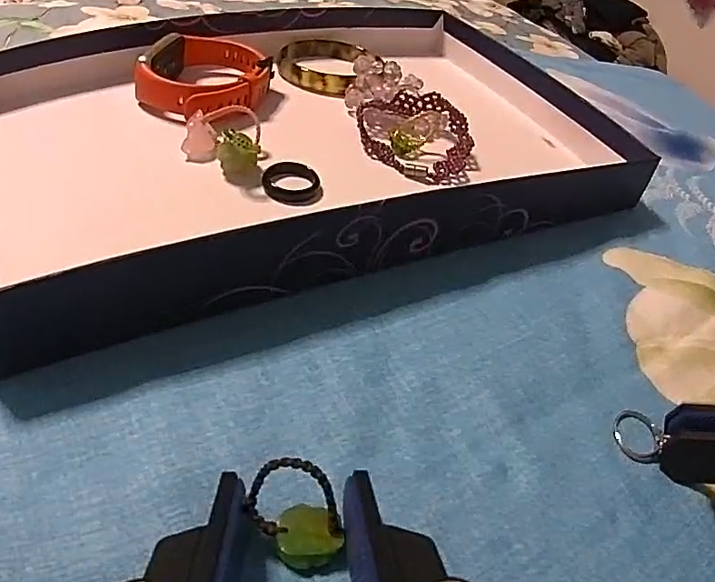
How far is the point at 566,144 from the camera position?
0.297 meters

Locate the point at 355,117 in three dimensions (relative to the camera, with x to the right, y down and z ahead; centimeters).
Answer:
(0.0, -8.5, 26.8)

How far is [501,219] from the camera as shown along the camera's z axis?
0.207 m

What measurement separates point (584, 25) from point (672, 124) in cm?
133.6

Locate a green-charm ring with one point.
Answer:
(307,535)

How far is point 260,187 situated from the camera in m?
0.213

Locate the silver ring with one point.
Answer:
(632, 439)

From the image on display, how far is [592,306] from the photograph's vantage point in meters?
0.201

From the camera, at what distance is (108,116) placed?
237 mm

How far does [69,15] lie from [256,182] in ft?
1.385

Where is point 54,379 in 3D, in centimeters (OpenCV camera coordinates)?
(-8.3, 2.3, 13.6)

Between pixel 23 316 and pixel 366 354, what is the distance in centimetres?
9.7

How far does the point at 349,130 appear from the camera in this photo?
10.14 inches

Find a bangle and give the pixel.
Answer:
[323, 66]

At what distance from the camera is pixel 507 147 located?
0.916ft

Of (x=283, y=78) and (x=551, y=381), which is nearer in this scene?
(x=551, y=381)

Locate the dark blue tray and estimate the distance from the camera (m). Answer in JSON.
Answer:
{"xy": [286, 258], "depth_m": 0.162}

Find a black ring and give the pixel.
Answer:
(292,185)

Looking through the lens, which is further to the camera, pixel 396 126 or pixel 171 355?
pixel 396 126

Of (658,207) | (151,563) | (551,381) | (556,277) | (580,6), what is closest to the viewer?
(151,563)

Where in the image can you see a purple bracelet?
(414, 135)

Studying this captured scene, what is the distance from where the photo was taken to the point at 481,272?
0.202 meters

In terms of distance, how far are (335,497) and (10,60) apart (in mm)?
257
